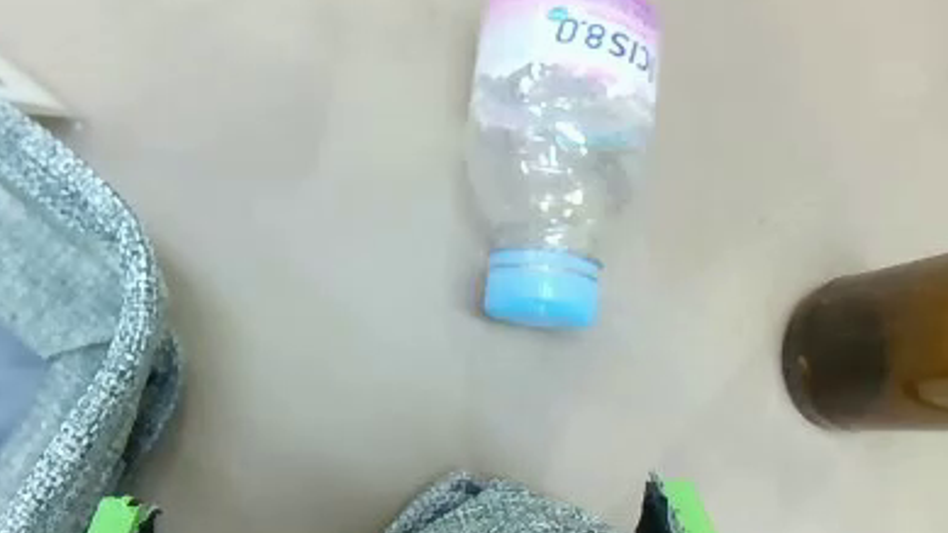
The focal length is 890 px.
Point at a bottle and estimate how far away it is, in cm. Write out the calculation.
Pixel: (564, 86)
Edge pixels: (479, 52), (656, 74)
Size in the image = √((656 - 479)² + (74 - 52)²) = 178 px
Physical size ≈ 5.7 cm
Distance = focal length × physical size / size in the image = 890 × 5.7 / 178 = 28.5 cm
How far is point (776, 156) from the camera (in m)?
0.300
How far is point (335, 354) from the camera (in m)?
0.267
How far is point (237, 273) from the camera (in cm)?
26.6
